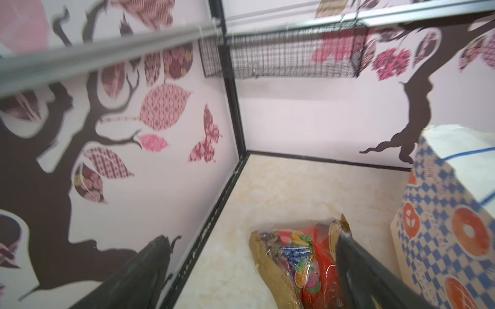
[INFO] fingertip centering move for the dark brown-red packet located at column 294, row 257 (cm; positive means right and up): +9.1, -25.1
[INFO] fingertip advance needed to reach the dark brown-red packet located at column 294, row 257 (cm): 15.4
